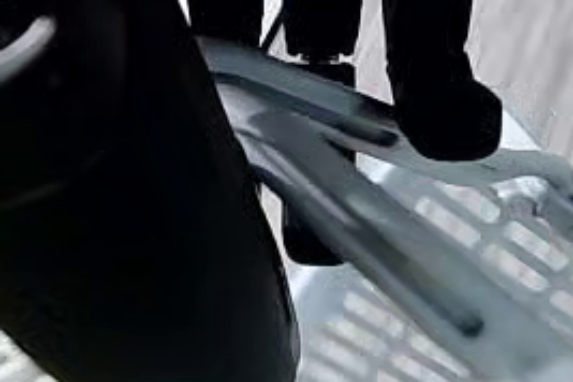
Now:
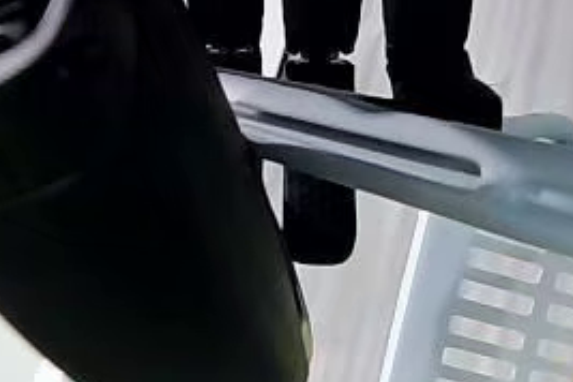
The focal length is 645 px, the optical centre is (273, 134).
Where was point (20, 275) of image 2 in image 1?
on the gripper
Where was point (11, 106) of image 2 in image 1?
on the gripper
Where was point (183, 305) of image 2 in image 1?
on the gripper
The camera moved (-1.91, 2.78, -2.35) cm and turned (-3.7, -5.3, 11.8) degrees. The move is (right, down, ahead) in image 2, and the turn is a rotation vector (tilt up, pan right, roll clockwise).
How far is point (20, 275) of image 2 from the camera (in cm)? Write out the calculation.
Same point in image 1: it moves with the camera, so can't triangulate
Estimated depth ≈ 6.5 cm
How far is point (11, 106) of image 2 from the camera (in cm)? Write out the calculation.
Same point in image 1: it moves with the camera, so can't triangulate
Estimated depth ≈ 5.4 cm
